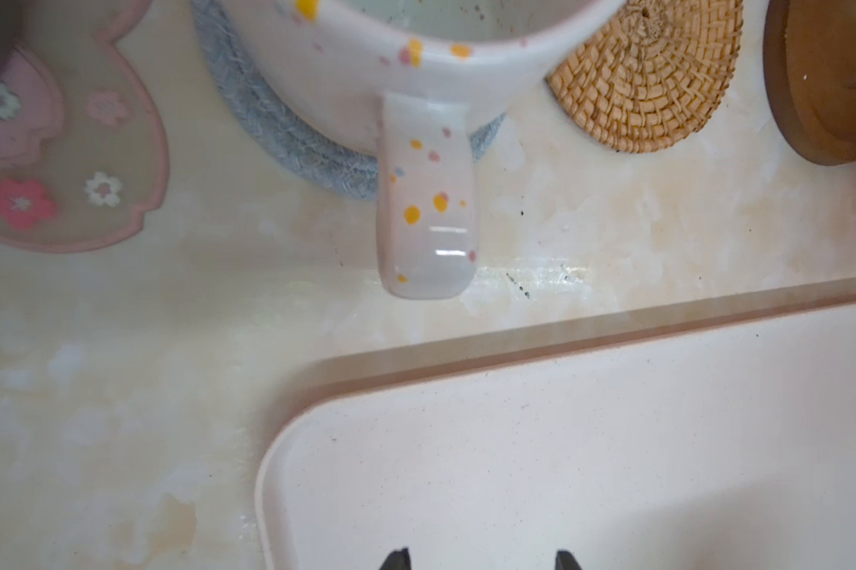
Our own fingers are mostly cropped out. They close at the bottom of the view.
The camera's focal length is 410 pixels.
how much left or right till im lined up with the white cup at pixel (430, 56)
Left 8mm.
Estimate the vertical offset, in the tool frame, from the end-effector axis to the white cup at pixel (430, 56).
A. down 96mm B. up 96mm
B.
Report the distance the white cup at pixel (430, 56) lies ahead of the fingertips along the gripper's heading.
11mm.
